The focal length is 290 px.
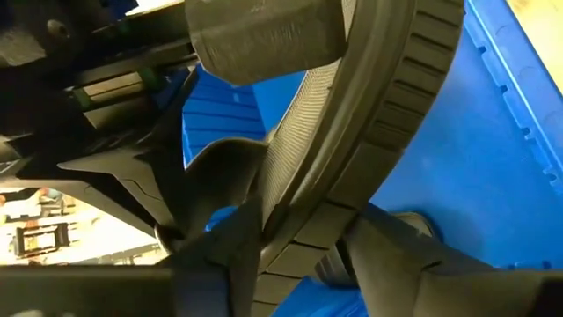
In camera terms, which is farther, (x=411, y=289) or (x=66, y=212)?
(x=66, y=212)

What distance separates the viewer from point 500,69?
0.623ft

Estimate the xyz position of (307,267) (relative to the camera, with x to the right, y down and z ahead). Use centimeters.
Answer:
(0.9, 3.8, 10.2)

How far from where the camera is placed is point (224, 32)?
70mm

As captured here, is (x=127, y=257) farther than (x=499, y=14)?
Yes

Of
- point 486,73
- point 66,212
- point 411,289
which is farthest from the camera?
point 66,212

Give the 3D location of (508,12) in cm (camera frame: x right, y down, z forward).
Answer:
(14.7, -9.7, 18.4)

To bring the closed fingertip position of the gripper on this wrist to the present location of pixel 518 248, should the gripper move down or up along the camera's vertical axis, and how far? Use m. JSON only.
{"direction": "down", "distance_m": 0.084}

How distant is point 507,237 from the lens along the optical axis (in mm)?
339

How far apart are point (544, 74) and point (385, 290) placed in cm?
19.2

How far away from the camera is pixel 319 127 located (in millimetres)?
81

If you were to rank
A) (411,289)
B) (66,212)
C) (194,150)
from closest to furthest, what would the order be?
(411,289) < (194,150) < (66,212)

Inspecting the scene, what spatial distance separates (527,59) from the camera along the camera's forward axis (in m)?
0.180

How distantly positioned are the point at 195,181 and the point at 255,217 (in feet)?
0.240

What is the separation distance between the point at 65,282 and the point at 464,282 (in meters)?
0.058

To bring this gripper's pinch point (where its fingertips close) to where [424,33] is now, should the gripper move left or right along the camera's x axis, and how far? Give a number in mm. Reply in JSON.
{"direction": "right", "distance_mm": 24}

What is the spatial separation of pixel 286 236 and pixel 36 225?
4.701 metres

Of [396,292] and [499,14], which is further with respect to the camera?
[499,14]

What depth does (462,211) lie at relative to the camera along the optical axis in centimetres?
37.2

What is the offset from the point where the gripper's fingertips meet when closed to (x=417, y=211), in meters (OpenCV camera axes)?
(0.184, 0.054, 0.300)

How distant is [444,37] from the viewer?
68 millimetres

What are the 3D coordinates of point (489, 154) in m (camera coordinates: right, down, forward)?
(0.257, -0.008, 0.351)

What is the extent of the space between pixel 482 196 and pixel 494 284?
0.387 metres

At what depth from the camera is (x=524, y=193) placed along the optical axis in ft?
1.077

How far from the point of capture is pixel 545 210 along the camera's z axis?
0.317 metres

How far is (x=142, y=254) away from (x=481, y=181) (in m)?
3.025

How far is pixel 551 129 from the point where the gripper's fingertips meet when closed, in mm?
174
